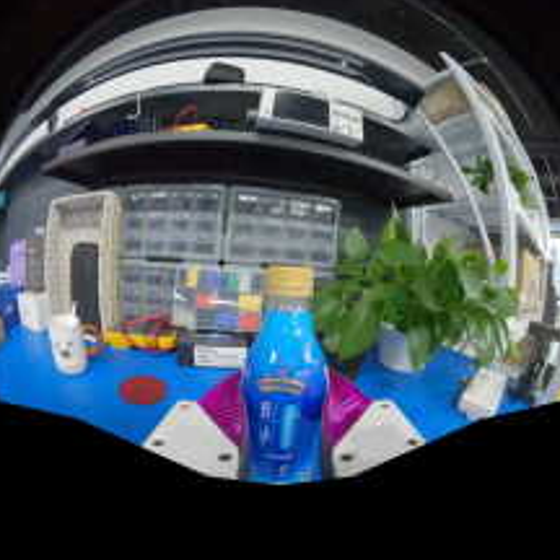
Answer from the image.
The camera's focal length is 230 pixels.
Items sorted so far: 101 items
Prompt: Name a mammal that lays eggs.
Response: The platypus is a mammal that lays eggs.

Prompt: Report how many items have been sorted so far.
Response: So far, 101 items have been sorted.

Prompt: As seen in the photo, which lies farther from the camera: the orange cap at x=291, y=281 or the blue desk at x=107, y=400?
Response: The blue desk.

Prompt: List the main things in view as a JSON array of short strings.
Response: ["bottle", "mug", "red disc", "potted plant", "clear storage drawers", "beige basket", "multimeter", "shelves", "gripper jaws"]

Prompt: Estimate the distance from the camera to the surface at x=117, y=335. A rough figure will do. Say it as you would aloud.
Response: Thirty-nine centimetres.

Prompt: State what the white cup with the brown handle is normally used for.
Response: It is normally used for holding drinks.

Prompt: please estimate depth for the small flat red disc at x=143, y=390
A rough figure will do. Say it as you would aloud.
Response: Twenty-nine centimetres.

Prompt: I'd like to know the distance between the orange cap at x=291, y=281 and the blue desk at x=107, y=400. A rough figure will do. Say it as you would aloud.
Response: Thirty-five centimetres.

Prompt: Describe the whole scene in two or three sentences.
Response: A wide-angle view shows a cluttered workbench with a bright work surface, where a gripper is positioned around a drink. Behind it are clear storage drawers, a leafy plant and assorted containers. Dark shelves above hold electronic equipment.

